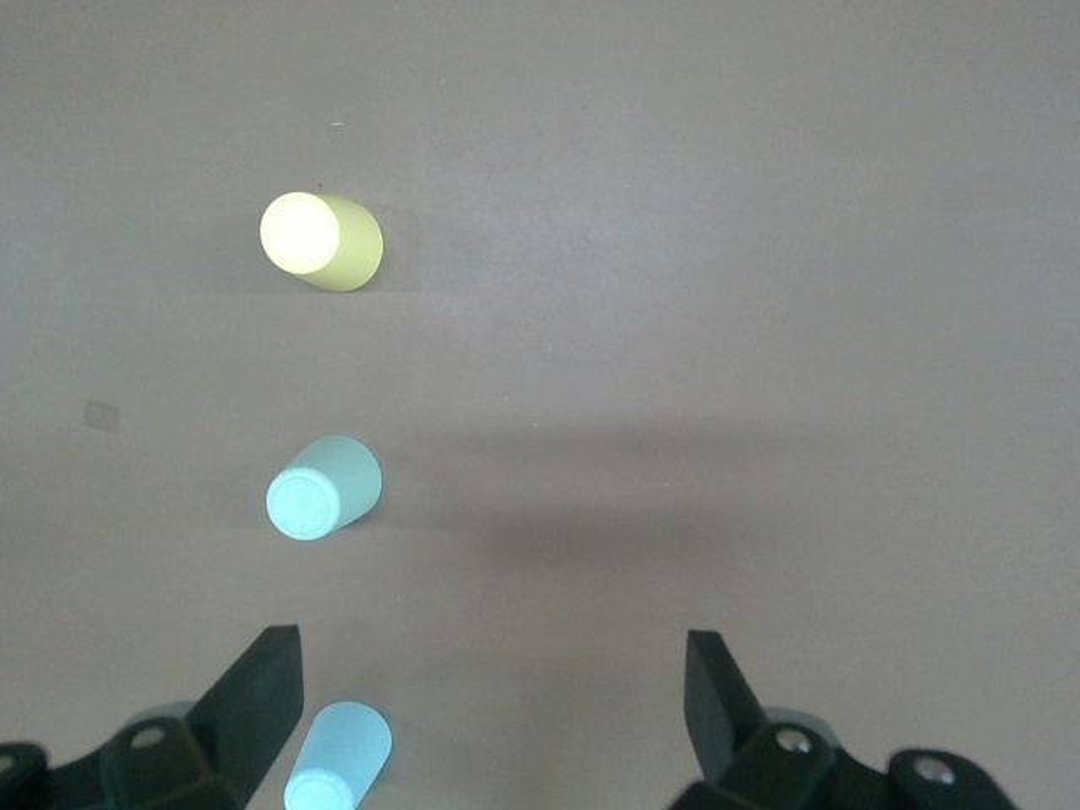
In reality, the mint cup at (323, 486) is 7 cm wide.
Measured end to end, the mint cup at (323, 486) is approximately 10 cm.
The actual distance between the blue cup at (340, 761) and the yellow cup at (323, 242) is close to 39 cm.
